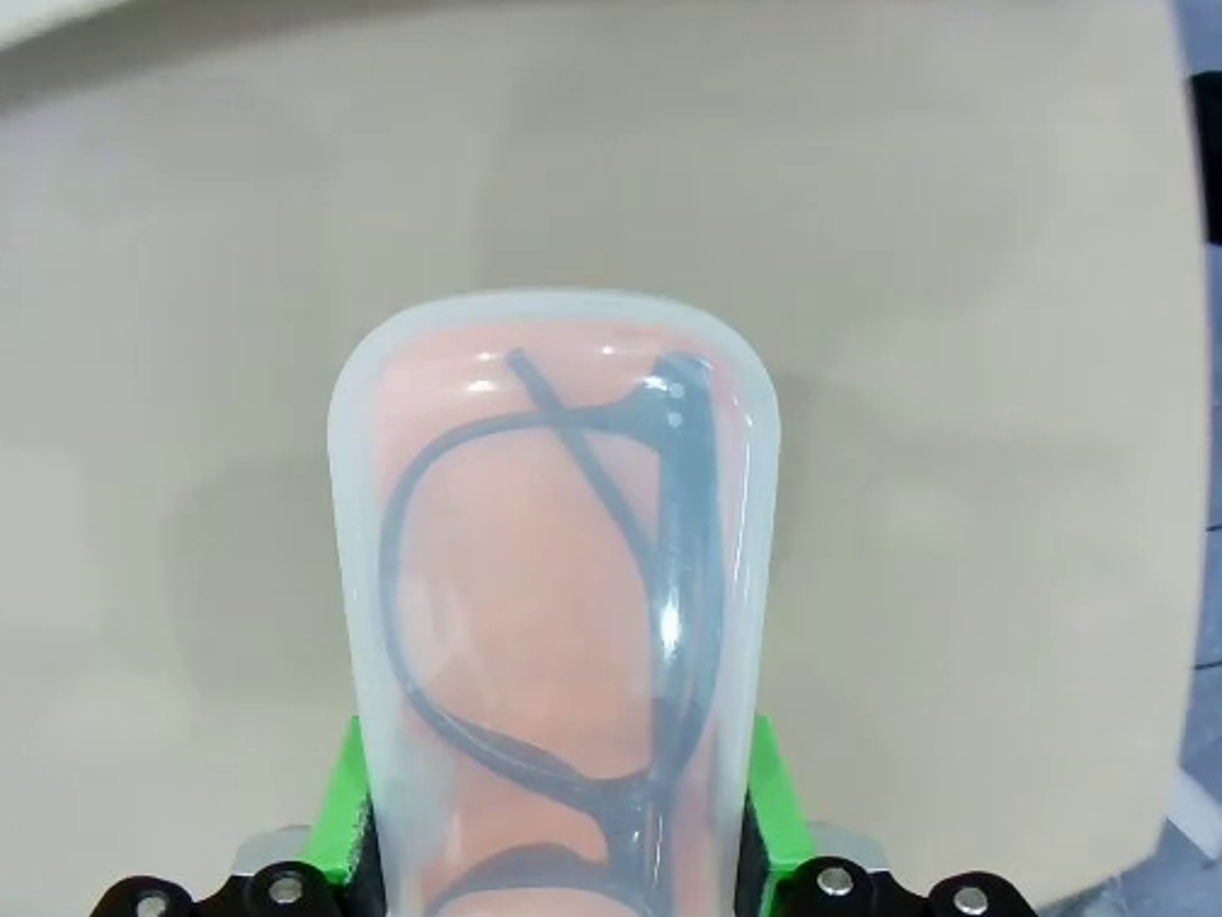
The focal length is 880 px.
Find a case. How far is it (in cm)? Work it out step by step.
Pixel: (549, 498)
Endpoints: (357, 682), (755, 682)
Span in the image = 755 − 357 = 398 px
Real span ≈ 5.6 cm
Distance = focal length × real span ÷ span in the image = 880 × 5.6 ÷ 398 = 12.4 cm
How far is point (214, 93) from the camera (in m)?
0.188
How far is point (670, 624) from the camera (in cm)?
11.8
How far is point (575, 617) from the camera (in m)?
0.117
